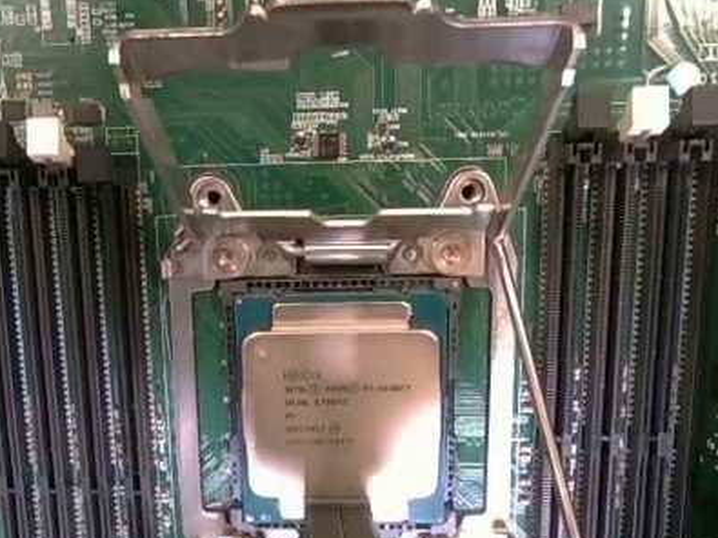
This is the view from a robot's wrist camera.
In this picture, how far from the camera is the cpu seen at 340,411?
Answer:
Its depth is about 15.6 centimetres.
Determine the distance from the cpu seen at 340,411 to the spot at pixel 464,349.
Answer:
I get 3.1 centimetres.
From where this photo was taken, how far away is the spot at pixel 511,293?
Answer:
14.9 centimetres.
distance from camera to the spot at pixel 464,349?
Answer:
Close to 16.2 centimetres.
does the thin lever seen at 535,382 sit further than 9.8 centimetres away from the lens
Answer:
yes
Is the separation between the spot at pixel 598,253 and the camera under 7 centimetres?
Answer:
no
